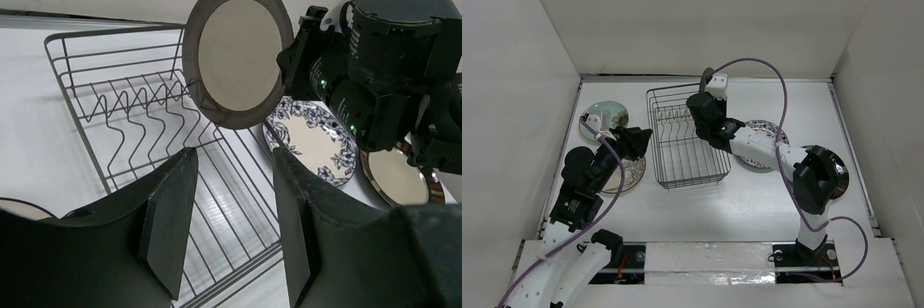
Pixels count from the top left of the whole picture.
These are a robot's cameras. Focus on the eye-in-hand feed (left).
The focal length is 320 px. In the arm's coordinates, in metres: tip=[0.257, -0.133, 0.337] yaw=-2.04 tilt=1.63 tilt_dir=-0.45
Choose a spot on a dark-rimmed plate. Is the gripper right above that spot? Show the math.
Dark-rimmed plate: pixel (239, 52)
Going straight down, the gripper lands at: (138, 304)
Gap right in the image ≈ 0.058 m
Gap up in the image ≈ 0.300 m
Image right, in the arm's axes = (cos(yaw), sin(yaw)) = (cos(-2.04), sin(-2.04)) = (-0.452, -0.892)
Image up, in the arm's axes = (-sin(yaw), cos(yaw)) = (0.892, -0.452)
Move = gap right * image right + gap up * image up = 0.058 * (-0.452, -0.892) + 0.300 * (0.892, -0.452) = (0.241, -0.187) m
Goal = tip + move = (0.257, -0.133) + (0.241, -0.187) = (0.498, -0.320) m
Length of the move = sqrt(0.241^2 + (-0.187)^2) = 0.305 m
Lined up (within 0.02 m)? 0.305 >= 0.02, so no
